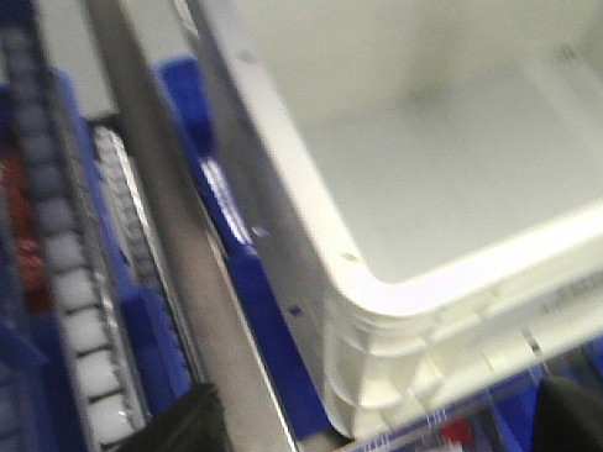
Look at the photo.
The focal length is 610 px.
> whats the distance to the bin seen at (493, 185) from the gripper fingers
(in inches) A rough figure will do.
I estimate 17 inches.
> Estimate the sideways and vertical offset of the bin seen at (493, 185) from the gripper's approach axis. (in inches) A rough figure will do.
It's 4 inches to the right and 2 inches down in the gripper's frame.
